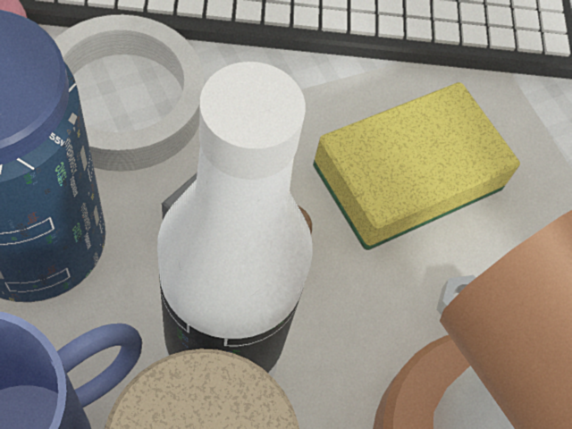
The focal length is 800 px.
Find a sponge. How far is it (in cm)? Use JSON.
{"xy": [413, 164], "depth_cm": 46.1}
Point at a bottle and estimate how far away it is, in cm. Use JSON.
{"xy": [238, 222], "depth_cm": 25.8}
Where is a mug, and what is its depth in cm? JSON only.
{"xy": [38, 376], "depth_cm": 38.8}
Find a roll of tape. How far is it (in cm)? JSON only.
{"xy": [155, 48], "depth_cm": 50.4}
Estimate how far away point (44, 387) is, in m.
0.406
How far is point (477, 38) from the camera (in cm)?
53.2
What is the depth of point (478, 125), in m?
0.480
